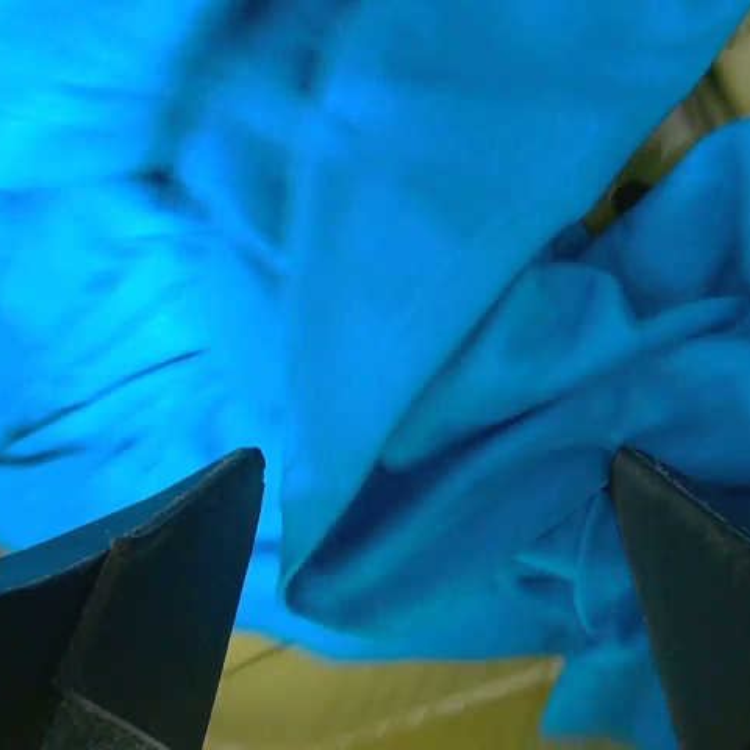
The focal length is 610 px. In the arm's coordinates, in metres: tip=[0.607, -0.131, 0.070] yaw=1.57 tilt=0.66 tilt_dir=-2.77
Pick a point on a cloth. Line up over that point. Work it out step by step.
Cloth: at (267, 225)
Going straight down, the gripper lands at: (434, 461)
Error right in the image ≈ -0.039 m
Error up in the image ≈ 0.056 m
Image right, in the arm's axes = (cos(yaw), sin(yaw)) = (cos(1.57), sin(1.57)) = (0.001, 1.000)
Image up, in the arm's axes = (-sin(yaw), cos(yaw)) = (-1.000, 0.001)
Move = error right × image right + error up × image up = -0.039 × (0.001, 1.000) + 0.056 × (-1.000, 0.001) = (-0.056, -0.039) m
New position = tip + move = (0.607, -0.131) + (-0.056, -0.039) = (0.551, -0.170) m
Distance to move = √((-0.056)² + (-0.039)²) = 0.068 m
Lined up before the move (within 0.02 m)? 0.068 ≥ 0.02, so no
